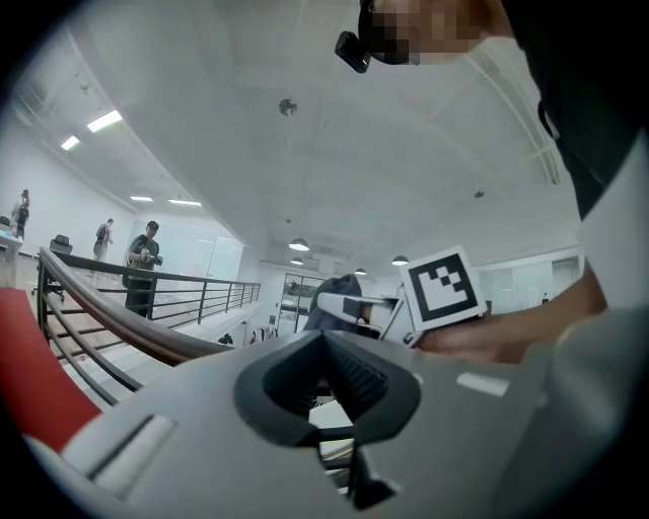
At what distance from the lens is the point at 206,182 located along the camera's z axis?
1.59 metres

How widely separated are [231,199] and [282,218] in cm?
225.9

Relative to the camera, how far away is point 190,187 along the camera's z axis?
4.492 feet

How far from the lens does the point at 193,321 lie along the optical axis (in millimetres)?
2028

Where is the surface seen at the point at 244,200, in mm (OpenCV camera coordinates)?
(-1706, -1277, 2927)

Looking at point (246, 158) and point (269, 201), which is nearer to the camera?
point (246, 158)

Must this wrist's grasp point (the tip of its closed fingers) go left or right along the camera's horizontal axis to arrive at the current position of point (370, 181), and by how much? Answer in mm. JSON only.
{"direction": "right", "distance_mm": 880}

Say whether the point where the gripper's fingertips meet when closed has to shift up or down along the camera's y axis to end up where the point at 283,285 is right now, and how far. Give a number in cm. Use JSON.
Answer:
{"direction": "down", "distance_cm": 110.6}

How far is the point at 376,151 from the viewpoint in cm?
207.0

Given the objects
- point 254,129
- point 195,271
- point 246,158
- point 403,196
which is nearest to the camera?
point 254,129

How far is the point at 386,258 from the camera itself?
6.35 metres

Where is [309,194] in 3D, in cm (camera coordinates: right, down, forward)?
(-35.9, -153.7, 339.0)

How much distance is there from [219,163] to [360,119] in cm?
202.1

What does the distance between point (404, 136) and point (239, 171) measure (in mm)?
2720

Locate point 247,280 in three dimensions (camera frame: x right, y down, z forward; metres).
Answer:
(-2.730, 0.714, 5.069)

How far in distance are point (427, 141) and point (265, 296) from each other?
7.19 metres

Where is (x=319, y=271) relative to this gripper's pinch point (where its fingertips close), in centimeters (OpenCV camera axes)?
(-21.1, 36.8, 570.2)

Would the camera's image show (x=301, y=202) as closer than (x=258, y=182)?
No

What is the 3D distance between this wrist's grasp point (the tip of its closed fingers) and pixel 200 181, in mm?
2307

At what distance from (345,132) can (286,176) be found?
5.060 feet

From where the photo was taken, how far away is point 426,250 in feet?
13.83

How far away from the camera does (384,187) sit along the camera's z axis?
9.186 feet

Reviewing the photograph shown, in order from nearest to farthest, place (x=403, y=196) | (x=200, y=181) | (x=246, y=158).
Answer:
(x=200, y=181)
(x=246, y=158)
(x=403, y=196)

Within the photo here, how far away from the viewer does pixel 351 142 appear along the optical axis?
1.99 metres

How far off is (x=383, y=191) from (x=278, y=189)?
2.35 meters

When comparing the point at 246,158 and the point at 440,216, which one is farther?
the point at 440,216

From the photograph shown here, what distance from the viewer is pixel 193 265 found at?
363.4 cm
